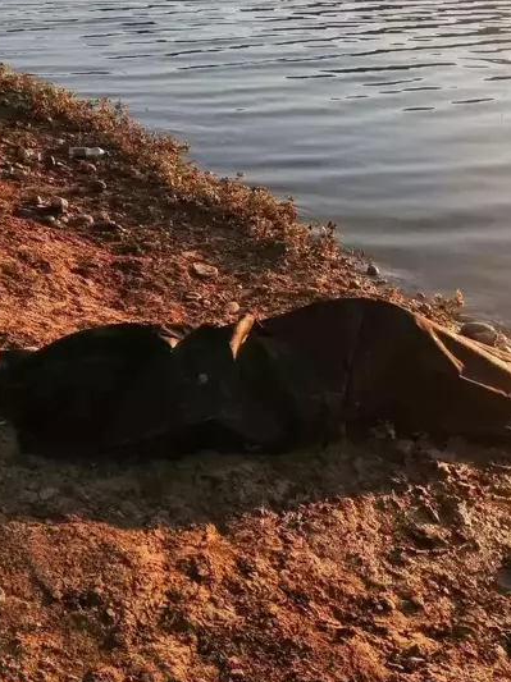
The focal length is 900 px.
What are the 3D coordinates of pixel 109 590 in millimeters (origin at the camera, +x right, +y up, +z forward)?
(-562, -960, 3613)

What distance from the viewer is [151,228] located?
787 centimetres

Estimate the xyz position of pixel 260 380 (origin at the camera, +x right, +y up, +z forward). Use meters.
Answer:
(0.03, -0.20, 4.65)

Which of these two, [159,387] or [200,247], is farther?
[200,247]

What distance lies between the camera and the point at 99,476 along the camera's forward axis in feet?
14.1

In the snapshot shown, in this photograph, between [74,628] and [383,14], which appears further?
[383,14]

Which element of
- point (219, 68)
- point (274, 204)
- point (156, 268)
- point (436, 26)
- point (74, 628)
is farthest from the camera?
point (436, 26)

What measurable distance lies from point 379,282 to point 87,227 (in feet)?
8.33

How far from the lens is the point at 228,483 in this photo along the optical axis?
436 cm

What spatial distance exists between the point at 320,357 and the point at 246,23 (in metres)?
17.4

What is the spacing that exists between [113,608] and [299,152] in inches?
325

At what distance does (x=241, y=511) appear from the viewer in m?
4.21

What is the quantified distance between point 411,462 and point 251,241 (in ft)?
11.1

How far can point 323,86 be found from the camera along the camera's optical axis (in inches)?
567

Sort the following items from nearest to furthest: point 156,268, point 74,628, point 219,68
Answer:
point 74,628
point 156,268
point 219,68

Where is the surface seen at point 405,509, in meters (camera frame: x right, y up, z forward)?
(0.72, -0.81, 4.37)

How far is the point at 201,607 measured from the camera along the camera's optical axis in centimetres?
363

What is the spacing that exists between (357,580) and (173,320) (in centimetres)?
262

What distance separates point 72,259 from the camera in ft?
22.9

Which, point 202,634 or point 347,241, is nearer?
point 202,634

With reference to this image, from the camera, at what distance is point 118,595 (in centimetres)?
360

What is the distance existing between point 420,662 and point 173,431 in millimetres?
1599

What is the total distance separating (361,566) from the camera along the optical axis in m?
4.00
